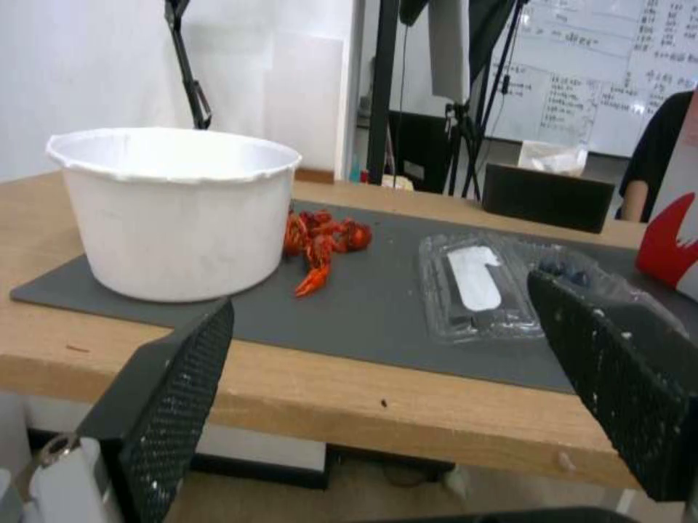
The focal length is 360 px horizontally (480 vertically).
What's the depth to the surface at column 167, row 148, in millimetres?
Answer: Close to 431 mm.
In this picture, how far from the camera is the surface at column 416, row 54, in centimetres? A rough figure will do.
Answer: It's roughly 258 cm from the lens.
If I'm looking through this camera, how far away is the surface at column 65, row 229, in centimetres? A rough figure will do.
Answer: Looks like 42 cm.
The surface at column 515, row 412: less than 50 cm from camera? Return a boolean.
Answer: true
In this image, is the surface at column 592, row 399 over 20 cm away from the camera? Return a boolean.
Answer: false
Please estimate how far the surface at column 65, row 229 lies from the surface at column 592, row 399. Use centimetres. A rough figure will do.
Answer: Around 52 cm.
